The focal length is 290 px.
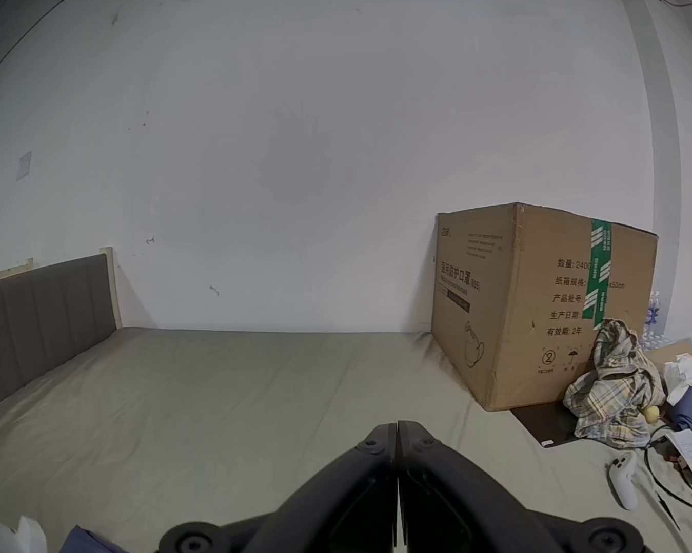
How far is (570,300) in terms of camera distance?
536 mm

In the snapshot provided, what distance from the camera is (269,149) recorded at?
42.92 inches

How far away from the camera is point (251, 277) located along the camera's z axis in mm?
1173

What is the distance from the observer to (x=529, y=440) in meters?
0.461

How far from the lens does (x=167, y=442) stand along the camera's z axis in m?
0.484

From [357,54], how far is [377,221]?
74.1 cm

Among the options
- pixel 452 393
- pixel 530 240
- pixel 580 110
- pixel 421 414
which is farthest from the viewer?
pixel 580 110

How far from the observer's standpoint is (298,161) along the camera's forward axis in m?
1.095

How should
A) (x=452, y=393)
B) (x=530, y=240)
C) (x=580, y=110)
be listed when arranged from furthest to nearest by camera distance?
(x=580, y=110), (x=452, y=393), (x=530, y=240)

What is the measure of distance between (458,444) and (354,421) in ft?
0.762

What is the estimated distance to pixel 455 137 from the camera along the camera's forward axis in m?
1.057

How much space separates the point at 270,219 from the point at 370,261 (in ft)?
1.420

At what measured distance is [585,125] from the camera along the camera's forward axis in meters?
0.998

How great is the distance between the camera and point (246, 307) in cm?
119.3

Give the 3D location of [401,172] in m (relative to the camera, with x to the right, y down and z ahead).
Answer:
(0.206, -0.413, 1.093)

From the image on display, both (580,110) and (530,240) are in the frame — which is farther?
(580,110)

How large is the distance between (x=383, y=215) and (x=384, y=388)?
66.5 centimetres

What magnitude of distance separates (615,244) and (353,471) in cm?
80.9

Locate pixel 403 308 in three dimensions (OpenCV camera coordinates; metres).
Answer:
(0.238, 0.131, 1.181)

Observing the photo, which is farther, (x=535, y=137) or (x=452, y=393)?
(x=535, y=137)

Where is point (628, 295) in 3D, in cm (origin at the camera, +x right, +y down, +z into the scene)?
(75.1, 3.7, 52.6)

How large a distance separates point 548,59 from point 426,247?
1192 mm

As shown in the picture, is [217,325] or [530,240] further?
[217,325]
